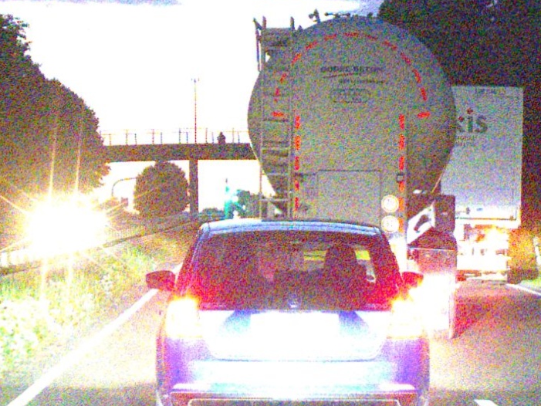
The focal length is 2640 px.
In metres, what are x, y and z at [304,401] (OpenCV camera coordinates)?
(0.19, 1.11, 14.89)

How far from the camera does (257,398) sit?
586 inches

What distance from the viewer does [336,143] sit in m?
30.2

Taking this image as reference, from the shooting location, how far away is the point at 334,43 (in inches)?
1194

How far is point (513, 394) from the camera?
72.0 ft

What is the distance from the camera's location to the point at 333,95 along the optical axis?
1194 inches

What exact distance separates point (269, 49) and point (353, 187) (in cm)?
193

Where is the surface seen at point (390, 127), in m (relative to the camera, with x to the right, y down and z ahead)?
(1.36, -0.85, 30.21)

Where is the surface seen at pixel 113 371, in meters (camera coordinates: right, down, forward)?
(-1.46, 1.55, 24.41)

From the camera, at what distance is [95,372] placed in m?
24.4

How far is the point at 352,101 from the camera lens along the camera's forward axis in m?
30.3

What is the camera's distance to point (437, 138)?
30.7m

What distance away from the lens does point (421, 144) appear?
1182 inches
